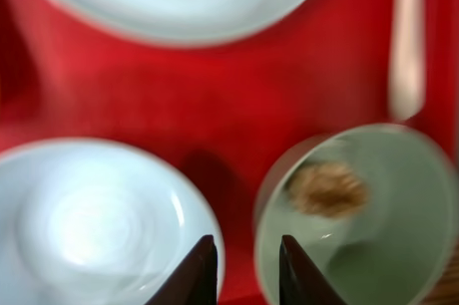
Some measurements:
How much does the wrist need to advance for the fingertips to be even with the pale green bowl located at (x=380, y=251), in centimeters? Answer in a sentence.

Only counting the approach direction, the pale green bowl located at (x=380, y=251) is forward of the fingertip plane by 8.9 centimeters.

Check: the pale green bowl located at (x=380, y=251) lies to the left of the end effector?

no

